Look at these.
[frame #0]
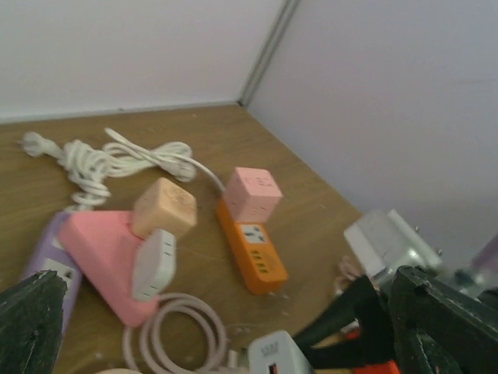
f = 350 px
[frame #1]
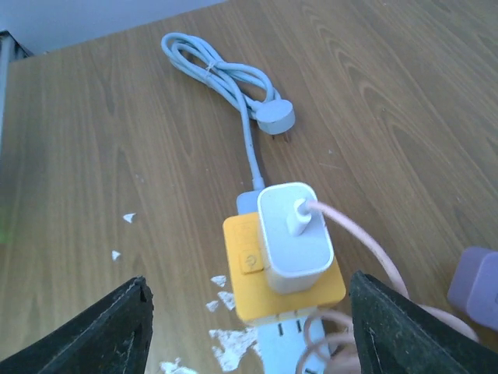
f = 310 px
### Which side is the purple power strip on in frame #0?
left

